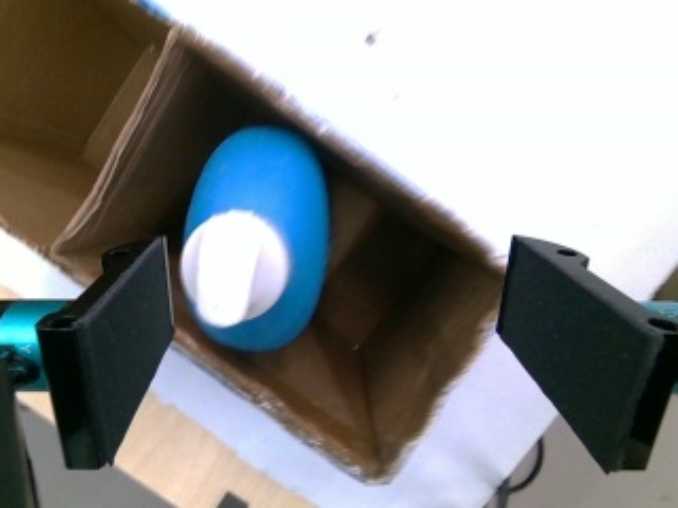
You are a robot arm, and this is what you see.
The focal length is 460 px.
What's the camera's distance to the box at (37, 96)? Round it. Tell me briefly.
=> The camera is 25 cm from the box at (37, 96).
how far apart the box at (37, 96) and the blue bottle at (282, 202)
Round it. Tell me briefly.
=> About 20 cm, straight-line.
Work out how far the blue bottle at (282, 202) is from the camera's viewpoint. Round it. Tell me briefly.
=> Its depth is about 16 cm.
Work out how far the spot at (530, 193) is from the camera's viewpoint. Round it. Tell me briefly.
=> Roughly 33 cm from the viewpoint.
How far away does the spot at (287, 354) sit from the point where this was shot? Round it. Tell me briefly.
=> That's 23 cm.
